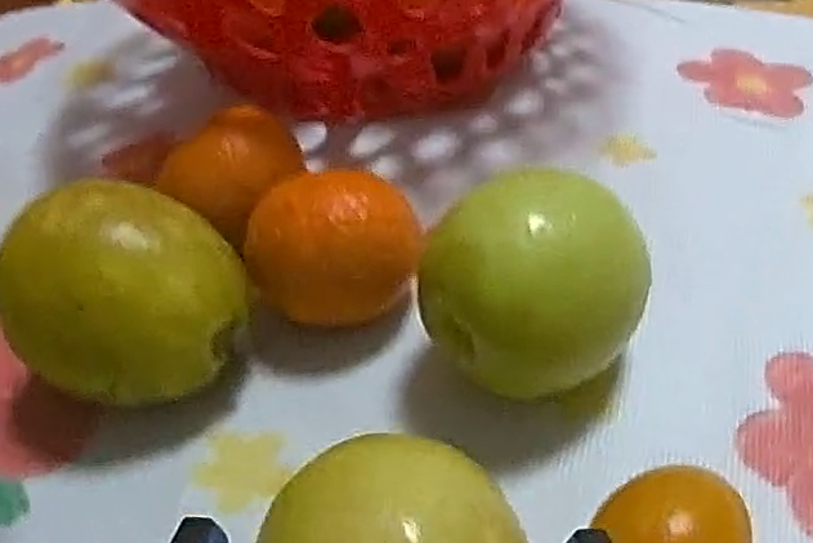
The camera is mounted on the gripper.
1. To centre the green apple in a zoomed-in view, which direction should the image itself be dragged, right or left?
Left.
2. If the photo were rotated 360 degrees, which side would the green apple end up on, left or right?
Right.
